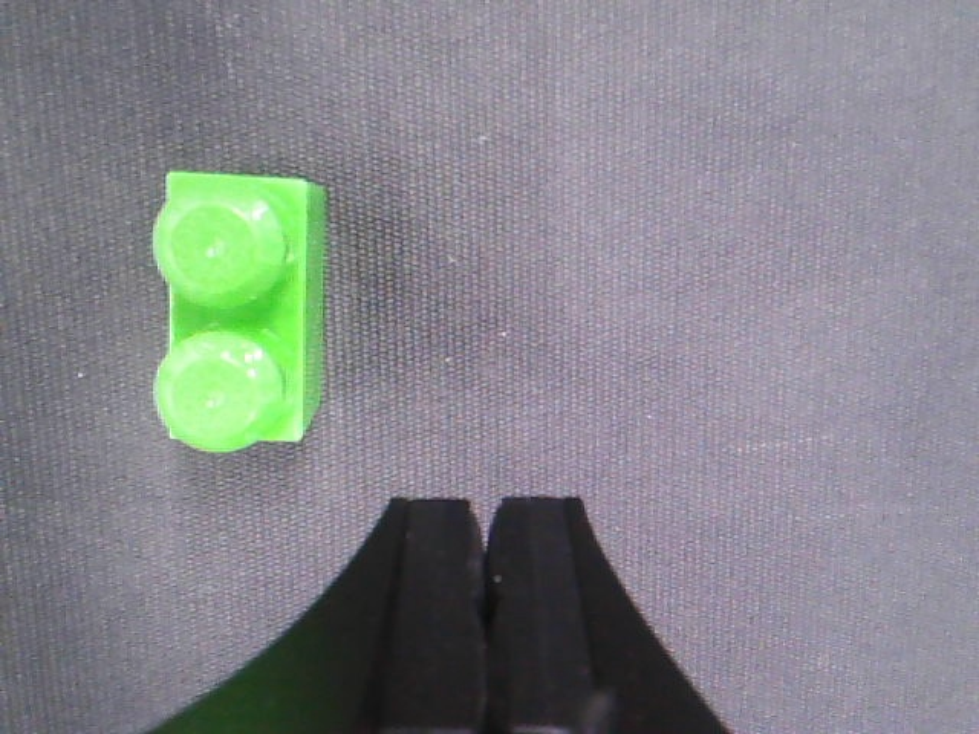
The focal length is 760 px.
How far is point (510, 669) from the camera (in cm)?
7.2
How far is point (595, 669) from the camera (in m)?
0.073
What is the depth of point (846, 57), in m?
0.215
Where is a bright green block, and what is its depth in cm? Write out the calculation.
Position in the image: (239, 240)
Endpoints: (233, 449), (241, 176)
Apparent size = √((241 − 233)² + (449 − 176)²) = 273 px
Physical size ≈ 6.1 cm
Distance = focal length × physical size / apparent size = 760 × 6.1 / 273 = 17.0 cm
